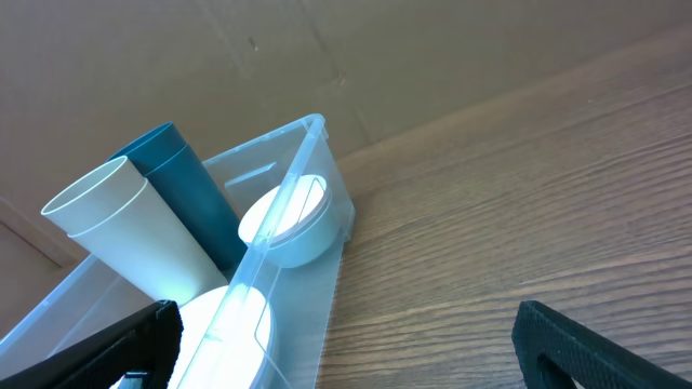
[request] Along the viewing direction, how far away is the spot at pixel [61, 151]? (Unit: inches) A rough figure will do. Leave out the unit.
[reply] 28
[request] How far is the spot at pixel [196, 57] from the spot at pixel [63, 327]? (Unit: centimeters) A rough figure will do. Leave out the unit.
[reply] 43
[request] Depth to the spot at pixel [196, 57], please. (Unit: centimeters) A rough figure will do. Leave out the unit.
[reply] 58
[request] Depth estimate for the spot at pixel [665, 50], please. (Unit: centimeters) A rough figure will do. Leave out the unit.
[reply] 45
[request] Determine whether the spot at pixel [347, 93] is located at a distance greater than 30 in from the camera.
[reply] no
